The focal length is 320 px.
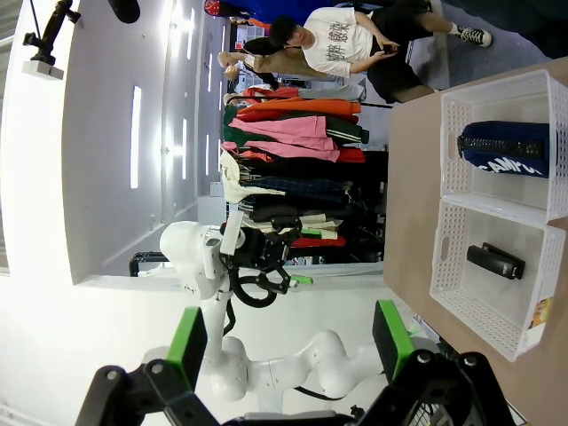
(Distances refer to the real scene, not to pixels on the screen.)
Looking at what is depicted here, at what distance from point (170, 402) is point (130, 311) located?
2.15 meters

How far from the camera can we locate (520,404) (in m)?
0.39

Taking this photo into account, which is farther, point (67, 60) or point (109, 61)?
point (109, 61)

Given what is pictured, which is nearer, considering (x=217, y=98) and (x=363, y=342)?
(x=363, y=342)

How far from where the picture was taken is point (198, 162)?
5.89 metres

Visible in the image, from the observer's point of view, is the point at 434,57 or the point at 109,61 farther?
the point at 109,61

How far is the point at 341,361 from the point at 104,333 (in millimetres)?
1802

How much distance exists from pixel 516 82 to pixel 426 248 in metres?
0.51

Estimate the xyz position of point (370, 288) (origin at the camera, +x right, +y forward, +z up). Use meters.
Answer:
(0.567, 2.058, -0.468)

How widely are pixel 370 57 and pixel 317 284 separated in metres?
1.50

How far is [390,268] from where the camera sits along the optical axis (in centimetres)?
101.6

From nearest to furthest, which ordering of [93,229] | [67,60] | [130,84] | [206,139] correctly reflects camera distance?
[67,60], [93,229], [130,84], [206,139]

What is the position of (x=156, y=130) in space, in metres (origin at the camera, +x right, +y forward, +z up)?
(-1.626, 3.765, 1.109)

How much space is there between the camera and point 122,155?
108.60 inches

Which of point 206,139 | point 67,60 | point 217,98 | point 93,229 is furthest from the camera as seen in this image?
point 217,98

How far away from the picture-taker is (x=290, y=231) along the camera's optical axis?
609 millimetres

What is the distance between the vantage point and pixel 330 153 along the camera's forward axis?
6.089 ft

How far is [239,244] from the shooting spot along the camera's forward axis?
56.9 centimetres

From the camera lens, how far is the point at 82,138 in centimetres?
199.2

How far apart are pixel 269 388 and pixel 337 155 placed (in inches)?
53.56

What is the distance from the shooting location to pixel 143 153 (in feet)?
10.88

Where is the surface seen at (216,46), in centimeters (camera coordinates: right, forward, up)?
(-156.3, 657.6, 394.6)

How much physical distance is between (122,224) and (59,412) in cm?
193.4
